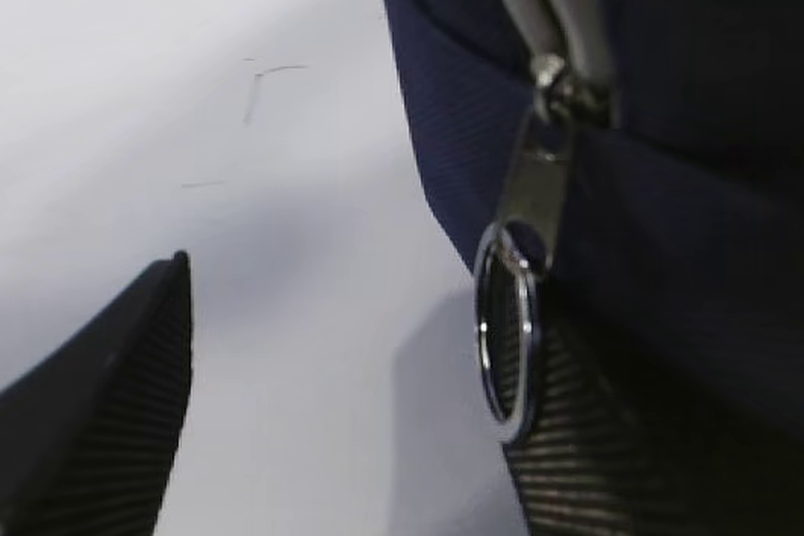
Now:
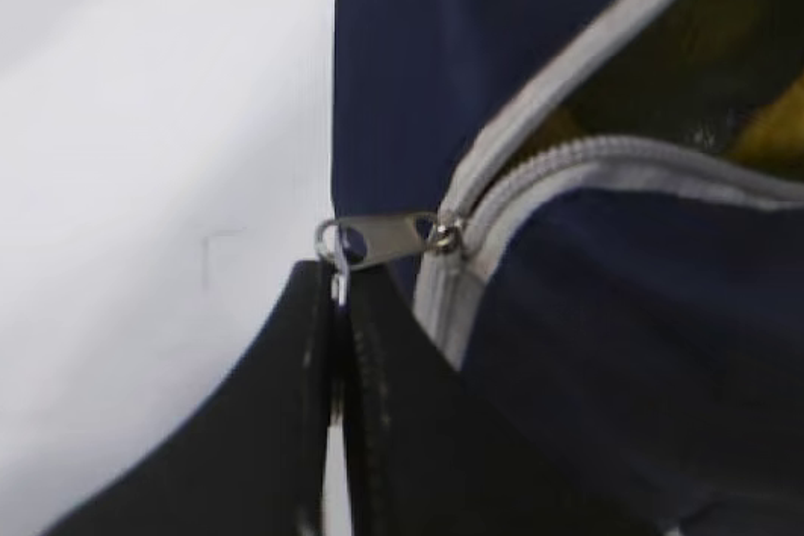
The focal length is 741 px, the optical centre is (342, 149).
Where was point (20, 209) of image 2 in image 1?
[61, 55]
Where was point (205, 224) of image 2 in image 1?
[265, 67]
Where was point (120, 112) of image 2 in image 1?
out of view
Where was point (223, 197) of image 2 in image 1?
[293, 41]
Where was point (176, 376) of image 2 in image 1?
[195, 223]
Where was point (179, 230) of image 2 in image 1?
[233, 73]
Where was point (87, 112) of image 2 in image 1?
out of view
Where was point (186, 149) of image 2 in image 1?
out of view
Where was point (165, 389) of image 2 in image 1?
[178, 237]
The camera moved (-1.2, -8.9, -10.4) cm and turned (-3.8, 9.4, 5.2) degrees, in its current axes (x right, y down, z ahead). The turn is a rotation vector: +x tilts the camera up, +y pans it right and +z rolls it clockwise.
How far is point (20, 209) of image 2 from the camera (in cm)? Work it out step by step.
Match in image 1: (61, 55)
Lens distortion: small
With the camera's turn undone = (61, 55) rotated by (3.8, -9.4, -5.2) degrees = (-103, 29)
Disparity in y = 29 - 209 = -180 px
Pixels from centre = 29 - 149 = -120 px
Depth = (focal length * move down - pixels from centre * move ahead) / disparity = (741 * (-8.9) - (-120) * (-10.4)) / (-180) = (-6594.9 - 1248) / (-180) = -7842.9 / (-180) = 43.6 cm
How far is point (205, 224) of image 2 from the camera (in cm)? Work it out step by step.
Match in image 1: (265, 67)
Lens distortion: small
With the camera's turn undone = (265, 67) rotated by (3.8, -9.4, -5.2) degrees = (128, 27)
Disparity in y = 27 - 224 = -197 px
Pixels from centre = 27 - 149 = -122 px
Depth = (focal length * move down - pixels from centre * move ahead) / disparity = (741 * (-8.9) - (-122) * (-10.4)) / (-197) = (-6594.9 - 1268.8) / (-197) = -7863.7 / (-197) = 39.9 cm
